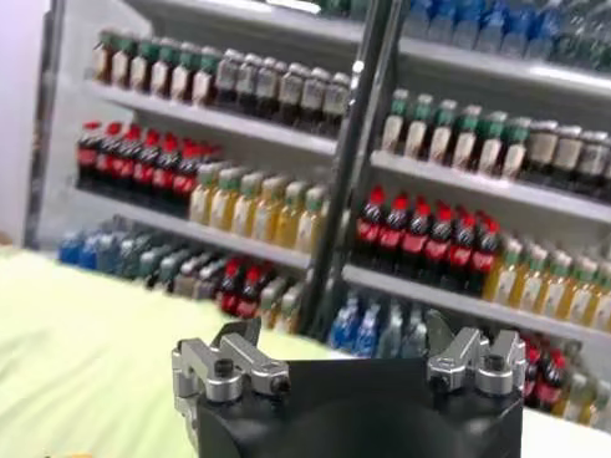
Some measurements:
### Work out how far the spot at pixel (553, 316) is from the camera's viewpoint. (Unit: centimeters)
91.0

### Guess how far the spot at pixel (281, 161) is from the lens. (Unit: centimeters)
117.2

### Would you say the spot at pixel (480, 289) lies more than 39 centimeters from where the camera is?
Yes.

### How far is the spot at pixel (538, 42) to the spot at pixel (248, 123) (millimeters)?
706

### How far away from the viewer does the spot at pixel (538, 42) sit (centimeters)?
89.7

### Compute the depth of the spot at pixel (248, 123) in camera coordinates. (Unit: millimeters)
1013

